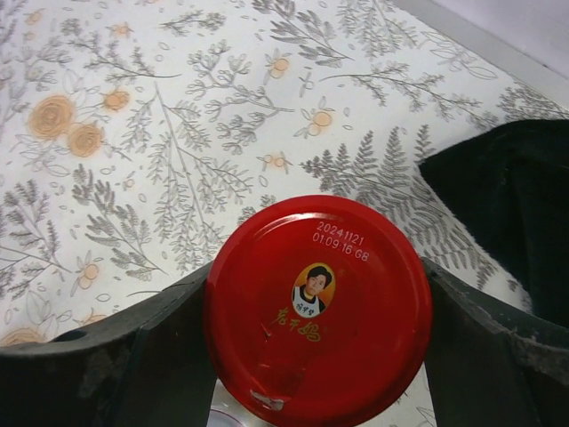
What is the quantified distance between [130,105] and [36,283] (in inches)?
5.78

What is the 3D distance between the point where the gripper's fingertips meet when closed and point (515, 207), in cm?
13.8

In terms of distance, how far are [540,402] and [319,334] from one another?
0.200 ft

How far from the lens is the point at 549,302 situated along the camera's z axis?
0.18 metres

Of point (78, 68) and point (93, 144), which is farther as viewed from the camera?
point (78, 68)

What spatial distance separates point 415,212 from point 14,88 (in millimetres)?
342

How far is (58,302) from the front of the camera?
0.28m

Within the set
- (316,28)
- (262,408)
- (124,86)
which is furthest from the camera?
(124,86)

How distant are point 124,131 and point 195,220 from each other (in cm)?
9.7

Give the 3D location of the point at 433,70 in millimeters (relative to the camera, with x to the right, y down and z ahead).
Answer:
(106, -102, 265)

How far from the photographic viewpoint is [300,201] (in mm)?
116

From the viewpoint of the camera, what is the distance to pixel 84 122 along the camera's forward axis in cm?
31.9

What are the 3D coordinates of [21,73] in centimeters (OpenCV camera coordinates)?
(-22.1, -11.8, 34.8)

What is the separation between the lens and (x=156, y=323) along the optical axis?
0.09m

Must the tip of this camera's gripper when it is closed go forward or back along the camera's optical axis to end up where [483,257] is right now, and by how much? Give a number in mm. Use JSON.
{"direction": "forward", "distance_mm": 75}

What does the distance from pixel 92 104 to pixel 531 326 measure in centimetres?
33.9

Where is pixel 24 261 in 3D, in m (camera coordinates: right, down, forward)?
(-0.186, 0.034, 0.295)

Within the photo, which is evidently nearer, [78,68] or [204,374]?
[204,374]

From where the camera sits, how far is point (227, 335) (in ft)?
0.36

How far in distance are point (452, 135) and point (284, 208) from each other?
18.2cm

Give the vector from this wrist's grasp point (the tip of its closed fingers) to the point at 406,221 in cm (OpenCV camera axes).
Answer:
(6.4, -1.5, 9.2)

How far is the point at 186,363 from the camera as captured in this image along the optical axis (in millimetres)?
104

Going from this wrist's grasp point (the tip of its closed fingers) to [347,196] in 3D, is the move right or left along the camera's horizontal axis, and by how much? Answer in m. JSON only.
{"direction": "right", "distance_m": 0.027}

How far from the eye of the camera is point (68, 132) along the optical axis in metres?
0.32

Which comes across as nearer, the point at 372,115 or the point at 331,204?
the point at 331,204

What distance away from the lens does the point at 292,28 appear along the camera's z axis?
30.2 centimetres

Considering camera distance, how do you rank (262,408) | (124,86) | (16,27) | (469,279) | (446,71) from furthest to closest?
(16,27) → (124,86) → (446,71) → (469,279) → (262,408)
